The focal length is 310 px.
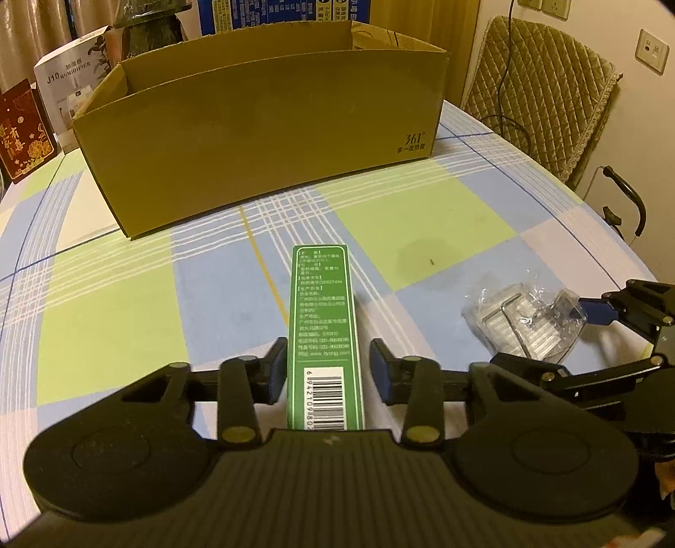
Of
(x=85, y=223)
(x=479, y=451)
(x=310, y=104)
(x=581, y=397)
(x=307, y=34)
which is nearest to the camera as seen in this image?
(x=479, y=451)

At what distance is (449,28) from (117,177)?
0.966 m

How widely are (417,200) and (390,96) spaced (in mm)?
102

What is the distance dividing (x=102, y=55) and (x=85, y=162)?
0.174 meters

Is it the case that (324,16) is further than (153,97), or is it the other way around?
(324,16)

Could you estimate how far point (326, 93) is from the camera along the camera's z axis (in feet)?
0.750

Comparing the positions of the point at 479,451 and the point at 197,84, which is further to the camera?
the point at 197,84

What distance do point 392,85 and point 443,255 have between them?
0.516 feet

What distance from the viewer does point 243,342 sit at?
0.193 metres

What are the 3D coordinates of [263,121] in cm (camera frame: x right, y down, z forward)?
(-5.4, -11.7, 22.6)

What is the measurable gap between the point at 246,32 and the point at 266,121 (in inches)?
8.55

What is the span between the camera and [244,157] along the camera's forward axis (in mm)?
244

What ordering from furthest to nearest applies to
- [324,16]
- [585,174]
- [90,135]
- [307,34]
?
[585,174], [324,16], [307,34], [90,135]

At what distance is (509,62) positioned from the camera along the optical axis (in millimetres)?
629

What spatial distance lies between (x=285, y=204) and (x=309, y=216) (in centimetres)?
2.8

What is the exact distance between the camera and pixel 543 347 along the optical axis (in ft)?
0.532

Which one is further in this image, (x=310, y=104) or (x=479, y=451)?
(x=310, y=104)

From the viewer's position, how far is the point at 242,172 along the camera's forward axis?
256 millimetres

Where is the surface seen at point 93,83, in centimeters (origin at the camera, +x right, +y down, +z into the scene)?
(-37.5, -29.2, 32.1)

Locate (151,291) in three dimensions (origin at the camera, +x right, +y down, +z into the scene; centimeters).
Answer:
(-14.0, 1.7, 21.6)

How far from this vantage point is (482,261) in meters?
0.240

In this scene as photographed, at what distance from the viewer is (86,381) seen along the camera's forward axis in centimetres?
16.4

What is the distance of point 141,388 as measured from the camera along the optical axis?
0.075 meters
